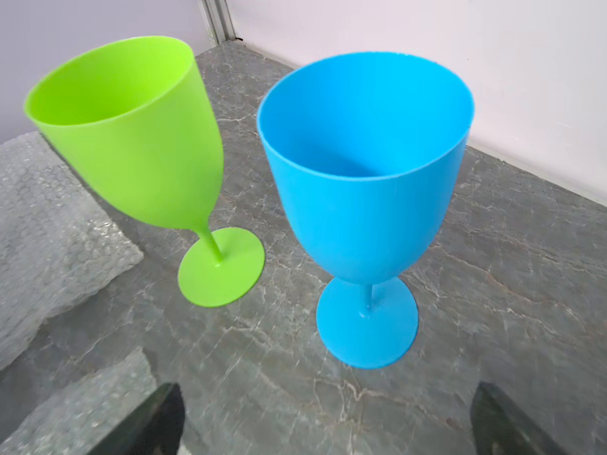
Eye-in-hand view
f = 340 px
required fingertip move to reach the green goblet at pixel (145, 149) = left: 86 mm, up: 41 mm, forward: 95 mm
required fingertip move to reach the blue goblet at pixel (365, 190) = right: 13 mm, up: 46 mm, forward: 37 mm
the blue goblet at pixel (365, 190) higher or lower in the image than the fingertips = higher
